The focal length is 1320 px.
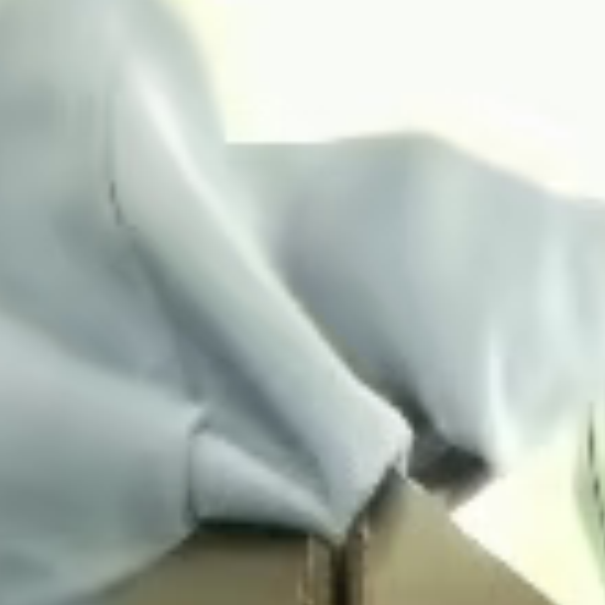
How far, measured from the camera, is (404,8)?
626 mm

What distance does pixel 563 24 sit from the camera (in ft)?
2.667

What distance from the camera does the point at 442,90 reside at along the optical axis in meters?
0.653

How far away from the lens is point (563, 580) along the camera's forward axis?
71.6 centimetres

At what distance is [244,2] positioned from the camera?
506mm

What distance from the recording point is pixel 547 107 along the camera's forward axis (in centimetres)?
77.3

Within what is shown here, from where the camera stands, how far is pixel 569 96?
806mm

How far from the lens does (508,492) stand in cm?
67.4
